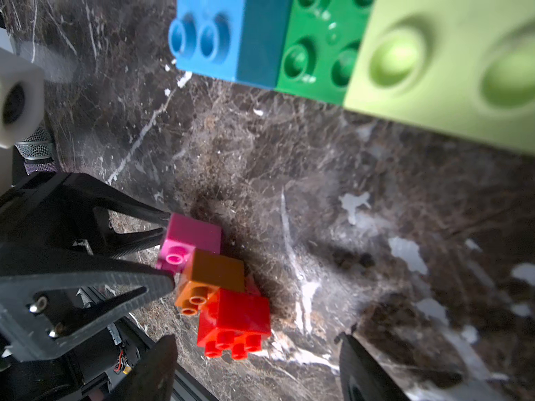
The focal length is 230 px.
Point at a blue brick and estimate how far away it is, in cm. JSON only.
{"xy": [227, 36], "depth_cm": 6.3}
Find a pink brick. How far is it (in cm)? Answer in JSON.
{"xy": [191, 233], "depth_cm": 13.5}
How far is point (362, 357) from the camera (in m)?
0.075
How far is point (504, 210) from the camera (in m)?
0.064
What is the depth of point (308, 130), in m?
0.096
